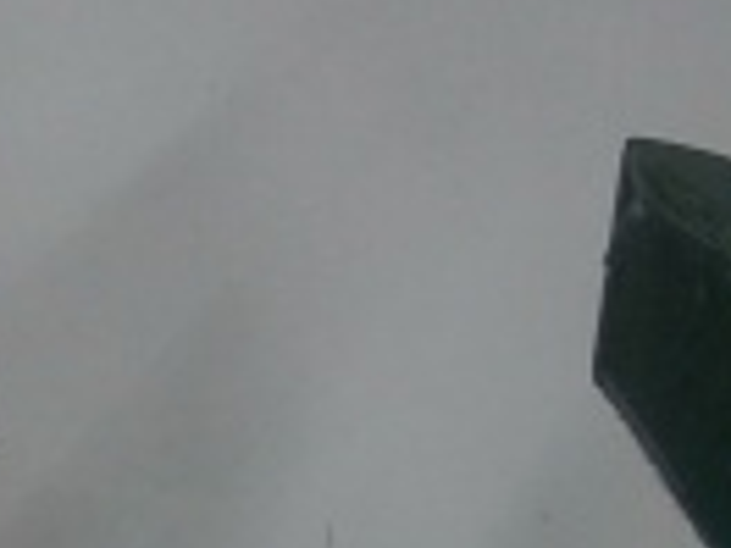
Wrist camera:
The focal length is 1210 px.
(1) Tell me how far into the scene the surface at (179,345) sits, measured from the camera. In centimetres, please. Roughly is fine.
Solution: It's roughly 17 cm from the lens.
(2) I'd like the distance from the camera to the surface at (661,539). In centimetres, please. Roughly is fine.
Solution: The depth is 18 cm.
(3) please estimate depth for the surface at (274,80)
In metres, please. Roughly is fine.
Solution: Maybe 0.19 m.
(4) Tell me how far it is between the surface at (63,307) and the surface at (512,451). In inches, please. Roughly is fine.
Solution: 3 in
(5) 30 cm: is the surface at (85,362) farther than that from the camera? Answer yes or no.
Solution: no
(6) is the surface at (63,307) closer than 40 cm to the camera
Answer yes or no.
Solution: yes
